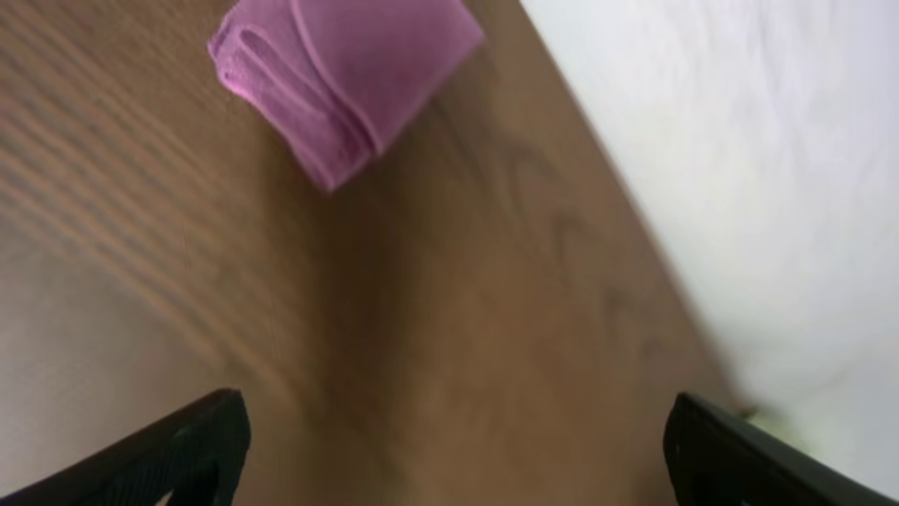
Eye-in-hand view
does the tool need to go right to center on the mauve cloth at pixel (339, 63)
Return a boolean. false
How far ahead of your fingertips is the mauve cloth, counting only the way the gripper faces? 19.8cm
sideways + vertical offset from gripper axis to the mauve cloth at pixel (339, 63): left 6.2cm; up 5.6cm
